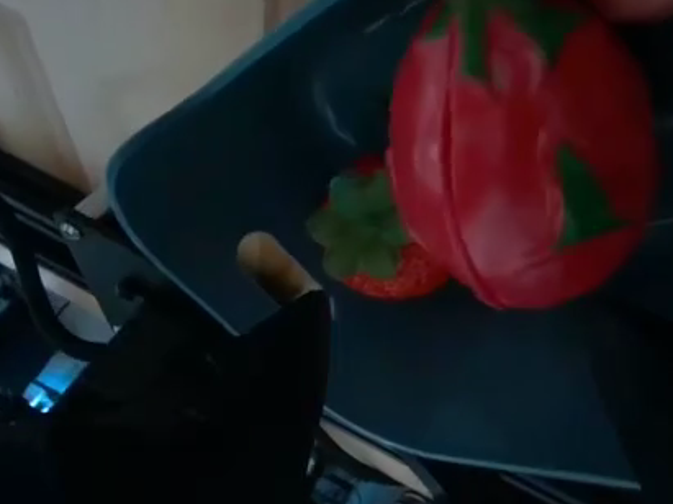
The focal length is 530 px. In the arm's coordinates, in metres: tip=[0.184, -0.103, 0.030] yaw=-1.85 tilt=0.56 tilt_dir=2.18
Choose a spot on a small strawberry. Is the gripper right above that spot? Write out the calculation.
Small strawberry: pixel (374, 247)
Spot straight below the gripper: (511, 191)
Error right in the image ≈ -0.023 m
Error up in the image ≈ 0.003 m
Image right, in the arm's axes = (cos(yaw), sin(yaw)) = (cos(-1.85), sin(-1.85)) = (-0.276, -0.961)
Image up, in the arm's axes = (-sin(yaw), cos(yaw)) = (0.961, -0.276)
Move = error right × image right + error up × image up = -0.023 × (-0.276, -0.961) + 0.003 × (0.961, -0.276) = (0.009, 0.021) m
Goal = tip + move = (0.184, -0.103) + (0.009, 0.021) = (0.193, -0.082) m
Distance to move = √(0.009² + 0.021²) = 0.023 m
Lined up (within 0.02 m)? 0.023 ≥ 0.02, so no
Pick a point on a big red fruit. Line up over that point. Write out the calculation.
Big red fruit: pixel (521, 141)
Spot straight below the gripper: (511, 191)
Error right in the image ≈ 0.007 m
Error up in the image ≈ 0.045 m
Image right, in the arm's axes = (cos(yaw), sin(yaw)) = (cos(-1.85), sin(-1.85)) = (-0.276, -0.961)
Image up, in the arm's axes = (-sin(yaw), cos(yaw)) = (0.961, -0.276)
Move = error right × image right + error up × image up = 0.007 × (-0.276, -0.961) + 0.045 × (0.961, -0.276) = (0.041, -0.019) m
Goal = tip + move = (0.184, -0.103) + (0.041, -0.019) = (0.225, -0.122) m
Distance to move = √(0.041² + (-0.019)²) = 0.045 m
Lined up already (within 0.02 m)? 0.045 ≥ 0.02, so no
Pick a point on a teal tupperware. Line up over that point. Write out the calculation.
Teal tupperware: pixel (208, 141)
Spot straight below the gripper: (511, 191)
Error right in the image ≈ -0.065 m
Error up in the image ≈ 0.020 m
Image right, in the arm's axes = (cos(yaw), sin(yaw)) = (cos(-1.85), sin(-1.85)) = (-0.276, -0.961)
Image up, in the arm's axes = (-sin(yaw), cos(yaw)) = (0.961, -0.276)
Move = error right × image right + error up × image up = -0.065 × (-0.276, -0.961) + 0.020 × (0.961, -0.276) = (0.037, 0.057) m
Goal = tip + move = (0.184, -0.103) + (0.037, 0.057) = (0.221, -0.046) m
Distance to move = √(0.037² + 0.057²) = 0.068 m
Lined up already (within 0.02 m)? 0.068 ≥ 0.02, so no
